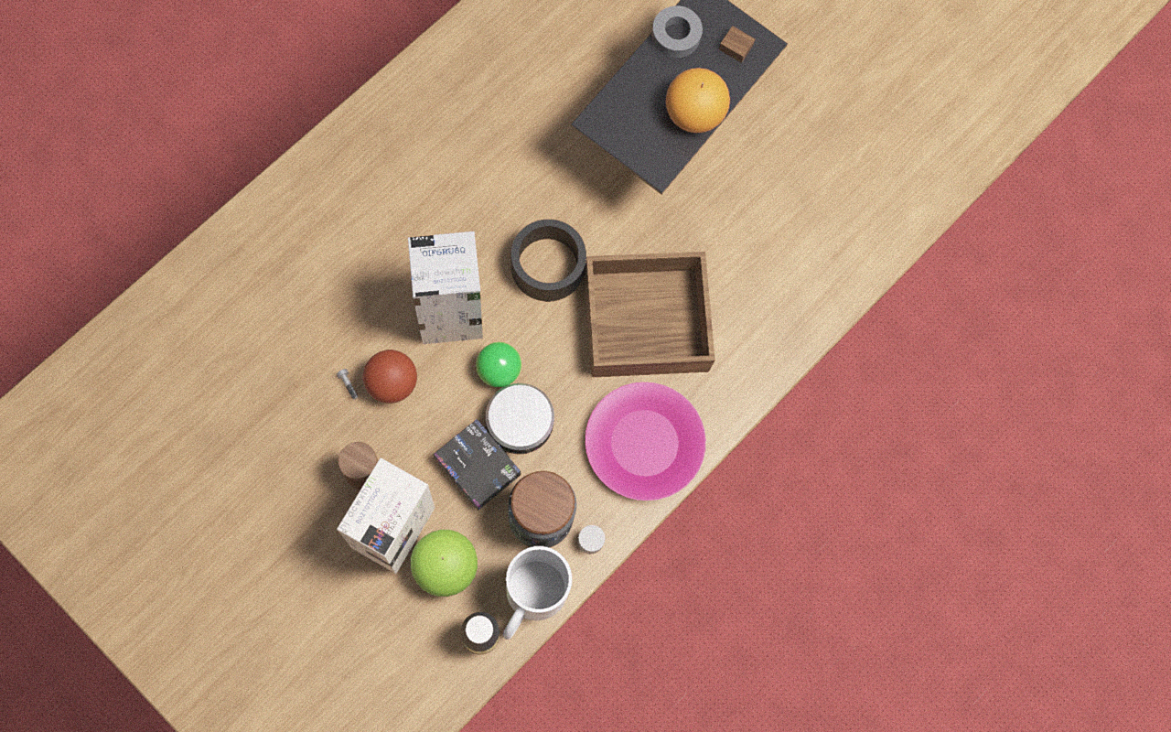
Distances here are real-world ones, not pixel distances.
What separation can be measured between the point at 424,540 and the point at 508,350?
254mm

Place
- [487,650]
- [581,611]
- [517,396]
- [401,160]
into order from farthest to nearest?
1. [581,611]
2. [401,160]
3. [517,396]
4. [487,650]

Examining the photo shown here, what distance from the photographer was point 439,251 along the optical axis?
5.225ft

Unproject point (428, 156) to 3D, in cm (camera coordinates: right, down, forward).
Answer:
(-20.7, -27.6, 183.3)

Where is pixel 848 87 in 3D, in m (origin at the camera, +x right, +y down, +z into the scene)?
(0.358, -0.379, 1.894)

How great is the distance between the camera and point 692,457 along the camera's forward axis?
1.73m

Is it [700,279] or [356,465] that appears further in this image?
[700,279]

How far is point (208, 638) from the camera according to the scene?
65.21 inches

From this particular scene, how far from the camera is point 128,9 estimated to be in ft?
9.35

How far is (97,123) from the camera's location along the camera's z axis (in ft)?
9.12

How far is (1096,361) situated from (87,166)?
6.696 feet

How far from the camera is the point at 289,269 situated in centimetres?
178.2

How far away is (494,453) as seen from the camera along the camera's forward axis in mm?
1704

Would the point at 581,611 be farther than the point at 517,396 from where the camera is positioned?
Yes

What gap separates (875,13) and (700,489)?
1042 millimetres

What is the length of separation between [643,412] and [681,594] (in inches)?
36.51

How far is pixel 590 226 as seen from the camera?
182.0 cm
